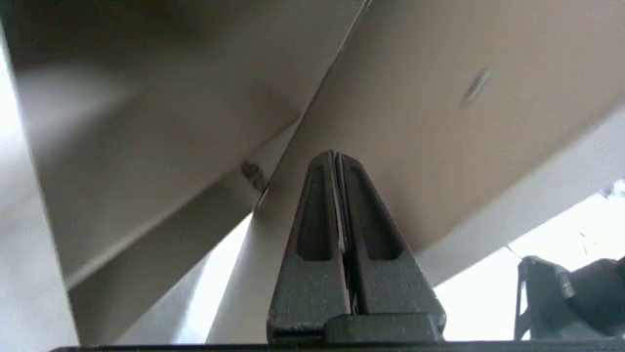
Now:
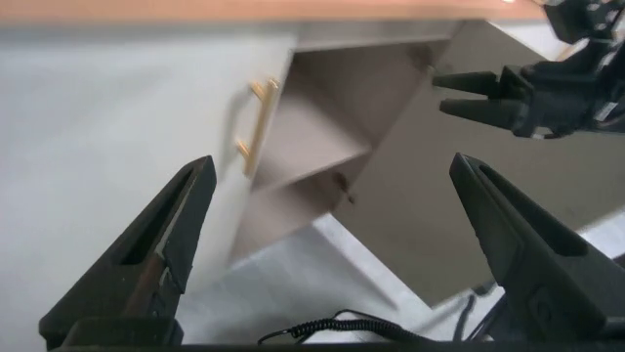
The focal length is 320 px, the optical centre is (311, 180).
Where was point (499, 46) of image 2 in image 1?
out of view
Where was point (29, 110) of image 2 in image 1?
out of view
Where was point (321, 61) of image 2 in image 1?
out of view
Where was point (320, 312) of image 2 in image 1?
out of view
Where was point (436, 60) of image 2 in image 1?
out of view
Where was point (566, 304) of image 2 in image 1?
on the gripper
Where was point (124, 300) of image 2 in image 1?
on the gripper
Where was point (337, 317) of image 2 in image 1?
out of view
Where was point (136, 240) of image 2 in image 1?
on the gripper
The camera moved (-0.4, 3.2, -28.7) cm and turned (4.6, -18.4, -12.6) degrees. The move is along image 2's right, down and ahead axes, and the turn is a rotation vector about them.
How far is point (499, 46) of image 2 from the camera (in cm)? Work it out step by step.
In image 1: out of view, so can't triangulate
Depth by eye ≈ 52.8 cm
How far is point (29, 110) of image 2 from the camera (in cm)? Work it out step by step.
In image 1: out of view, so can't triangulate
Depth by eye ≈ 20.5 cm
